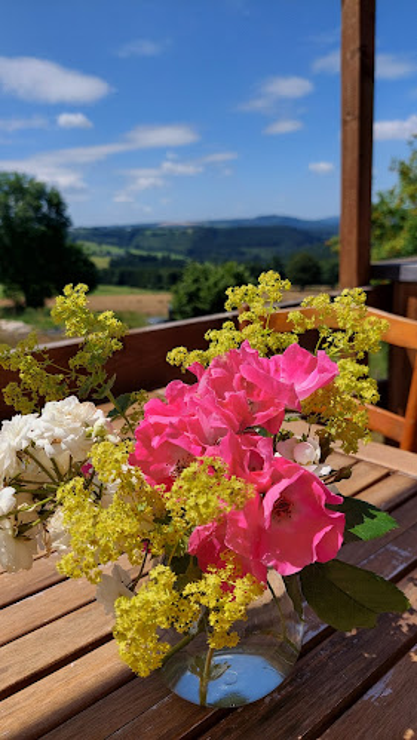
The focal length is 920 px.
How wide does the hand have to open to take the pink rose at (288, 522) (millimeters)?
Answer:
66 millimeters
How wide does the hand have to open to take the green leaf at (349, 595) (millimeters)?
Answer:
39 millimeters
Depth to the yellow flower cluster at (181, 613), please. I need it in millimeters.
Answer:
490 millimeters
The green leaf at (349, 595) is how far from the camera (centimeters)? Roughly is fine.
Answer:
56 centimeters
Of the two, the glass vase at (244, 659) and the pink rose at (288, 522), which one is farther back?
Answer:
The glass vase
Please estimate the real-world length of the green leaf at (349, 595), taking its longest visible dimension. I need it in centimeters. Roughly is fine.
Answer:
7 centimeters
